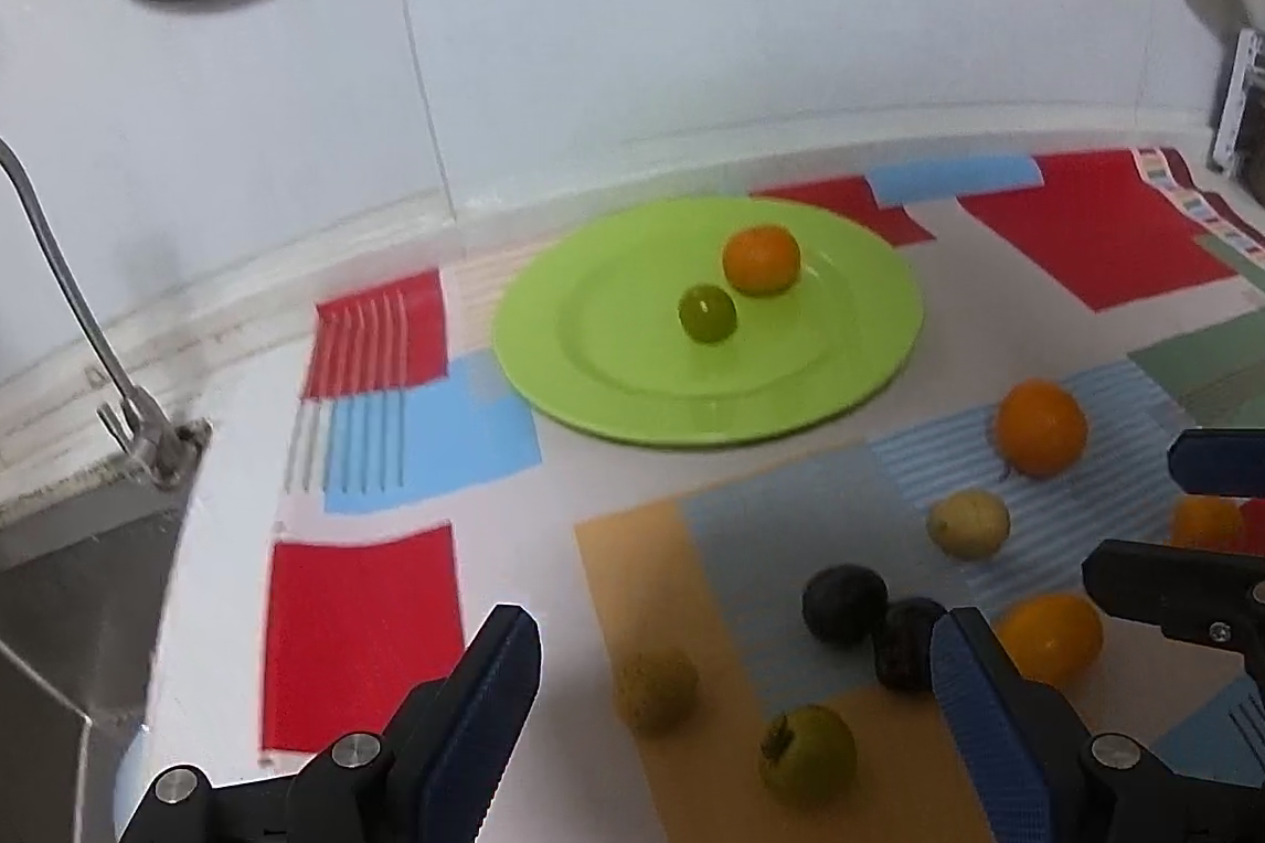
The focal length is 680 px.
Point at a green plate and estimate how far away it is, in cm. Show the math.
Pixel: (592, 342)
Opposite edges: (495, 321), (921, 321)
Apparent size = 921 - 495 = 426 px
Physical size ~ 21.7 cm
Distance = focal length * physical size / apparent size = 680 * 21.7 / 426 = 34.6 cm
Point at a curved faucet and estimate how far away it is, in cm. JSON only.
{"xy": [150, 441], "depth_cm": 28.7}
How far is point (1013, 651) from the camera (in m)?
0.192
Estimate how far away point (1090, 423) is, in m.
0.292
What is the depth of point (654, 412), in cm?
29.0
